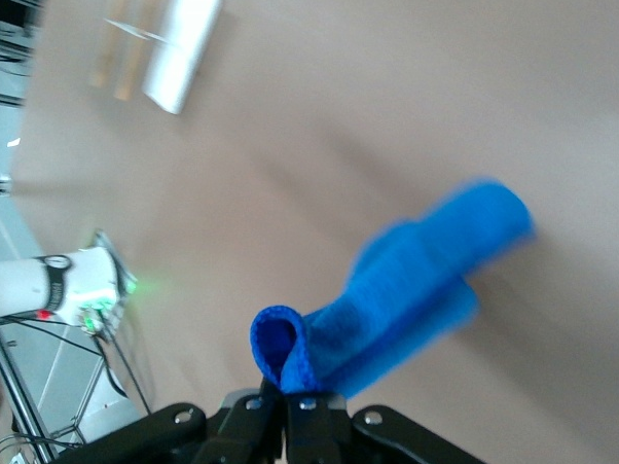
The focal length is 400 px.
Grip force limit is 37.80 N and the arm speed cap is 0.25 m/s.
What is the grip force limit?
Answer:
The grip force limit is 37.80 N.
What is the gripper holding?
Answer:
The gripper is holding a blue cloth.
dist the spot at pixel column 599, row 150 to the spot at pixel column 516, row 377? Round it.
Answer:
~0.27 metres
What's the camera depth reading for the towel seen at column 399, row 291? Round it.
Answer:
~0.19 metres
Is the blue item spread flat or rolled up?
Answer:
The blue item is rolled up.
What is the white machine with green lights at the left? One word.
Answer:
Robot
